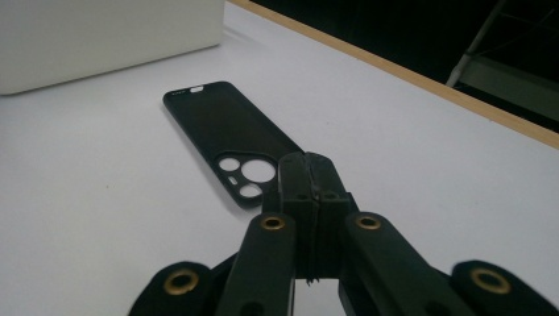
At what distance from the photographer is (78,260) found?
0.172 metres

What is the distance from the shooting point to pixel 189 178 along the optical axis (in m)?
0.229

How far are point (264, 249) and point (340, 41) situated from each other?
55.6 cm

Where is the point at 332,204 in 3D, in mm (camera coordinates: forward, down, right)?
(77, 13, 15)

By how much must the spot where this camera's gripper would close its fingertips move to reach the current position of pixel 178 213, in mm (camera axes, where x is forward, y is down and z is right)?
(91, 33, -80)

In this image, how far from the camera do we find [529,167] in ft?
0.988

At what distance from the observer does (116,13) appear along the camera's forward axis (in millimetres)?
285

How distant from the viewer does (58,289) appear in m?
0.159

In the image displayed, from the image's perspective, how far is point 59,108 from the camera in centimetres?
26.7

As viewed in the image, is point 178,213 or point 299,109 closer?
point 178,213

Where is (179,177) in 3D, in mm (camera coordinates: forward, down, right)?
(228, 15, -79)

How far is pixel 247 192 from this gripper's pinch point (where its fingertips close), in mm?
120

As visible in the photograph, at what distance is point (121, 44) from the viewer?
0.308 metres

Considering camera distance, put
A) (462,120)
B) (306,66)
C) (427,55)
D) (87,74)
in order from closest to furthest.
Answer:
(87,74) → (462,120) → (306,66) → (427,55)

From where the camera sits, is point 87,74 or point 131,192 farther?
point 87,74

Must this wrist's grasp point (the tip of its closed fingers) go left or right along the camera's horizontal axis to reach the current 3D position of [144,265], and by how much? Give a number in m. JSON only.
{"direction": "left", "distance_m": 0.091}

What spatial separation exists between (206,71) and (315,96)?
13.9 cm

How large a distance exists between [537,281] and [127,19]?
0.424m

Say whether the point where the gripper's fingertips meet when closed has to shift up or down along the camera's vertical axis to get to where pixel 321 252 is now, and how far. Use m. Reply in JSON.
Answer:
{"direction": "down", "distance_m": 0.019}

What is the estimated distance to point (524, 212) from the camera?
0.825 feet

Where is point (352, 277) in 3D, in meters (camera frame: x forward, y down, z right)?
(0.070, 0.029, 0.018)

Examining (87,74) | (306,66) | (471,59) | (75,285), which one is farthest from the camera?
(471,59)

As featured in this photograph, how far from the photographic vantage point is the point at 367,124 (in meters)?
0.319

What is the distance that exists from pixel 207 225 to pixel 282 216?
5.48 inches

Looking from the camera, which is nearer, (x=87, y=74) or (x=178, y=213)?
(x=178, y=213)

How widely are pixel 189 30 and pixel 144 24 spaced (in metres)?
0.060

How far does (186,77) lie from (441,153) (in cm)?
29.6
